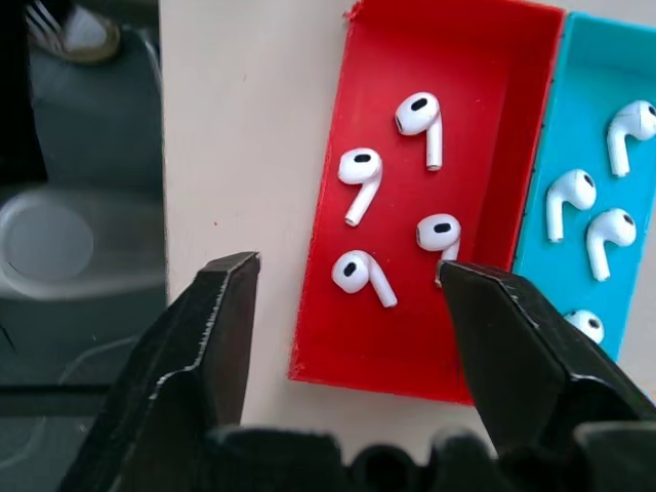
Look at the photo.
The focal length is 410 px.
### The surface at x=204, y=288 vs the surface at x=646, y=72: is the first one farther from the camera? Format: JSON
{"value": false}

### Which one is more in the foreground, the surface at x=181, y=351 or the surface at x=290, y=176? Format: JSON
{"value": "surface at x=181, y=351"}

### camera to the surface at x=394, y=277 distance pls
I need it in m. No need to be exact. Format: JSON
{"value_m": 0.17}

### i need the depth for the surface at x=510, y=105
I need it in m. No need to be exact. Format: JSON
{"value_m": 0.17}

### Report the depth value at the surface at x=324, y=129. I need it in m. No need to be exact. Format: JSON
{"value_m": 0.17}

